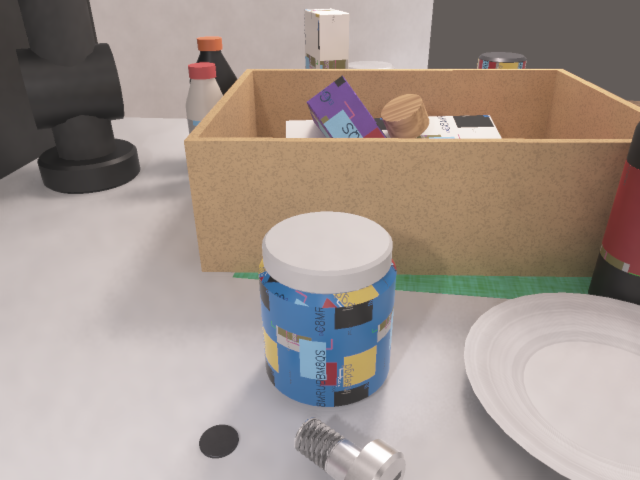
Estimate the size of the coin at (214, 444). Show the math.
True size ≈ 2.1 cm
Endpoints: (205, 455), (232, 427)
Size in the image = √((232 - 205)² + (455 - 427)²) = 39 px
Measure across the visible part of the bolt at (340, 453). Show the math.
True size ≈ 5.8 cm
Endpoints: (295, 438), (403, 474)
Size in the image = √((403 - 295)² + (474 - 438)²) = 114 px
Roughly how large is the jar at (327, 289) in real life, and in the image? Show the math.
True size ≈ 11.9 cm
Endpoints: (327, 212), (327, 406)
Size in the image = 406 - 212 = 194 px
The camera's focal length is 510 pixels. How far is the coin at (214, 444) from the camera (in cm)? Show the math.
Distance = focal length × true size / size in the image = 510 × 2.1 / 39 = 27.5 cm
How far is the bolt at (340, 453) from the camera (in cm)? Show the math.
Distance = focal length × true size / size in the image = 510 × 5.8 / 114 = 25.9 cm
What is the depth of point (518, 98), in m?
0.659
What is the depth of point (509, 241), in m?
0.431
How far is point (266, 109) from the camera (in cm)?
67.8
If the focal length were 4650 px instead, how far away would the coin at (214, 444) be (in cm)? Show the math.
Distance = focal length × true size / size in the image = 4650 × 2.1 / 39 = 250.4 cm
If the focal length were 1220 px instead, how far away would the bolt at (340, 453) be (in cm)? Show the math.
Distance = focal length × true size / size in the image = 1220 × 5.8 / 114 = 62.1 cm
